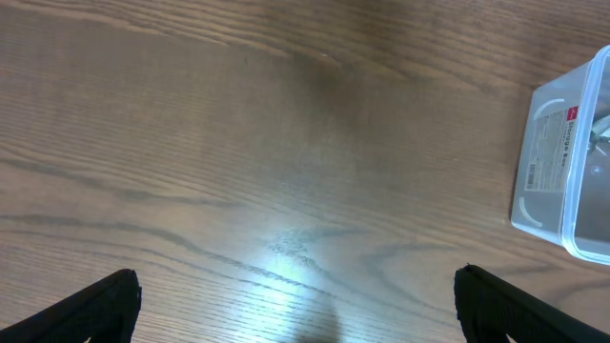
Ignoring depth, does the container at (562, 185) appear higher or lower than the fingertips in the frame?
In the frame, the container at (562, 185) appears higher than the fingertips.
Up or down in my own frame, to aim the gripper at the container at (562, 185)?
It's down in the gripper's frame.
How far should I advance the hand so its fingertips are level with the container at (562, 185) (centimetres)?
16.1 centimetres along the approach axis.
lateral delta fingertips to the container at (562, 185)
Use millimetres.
221 millimetres right or so.
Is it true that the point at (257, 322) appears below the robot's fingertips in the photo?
Yes.
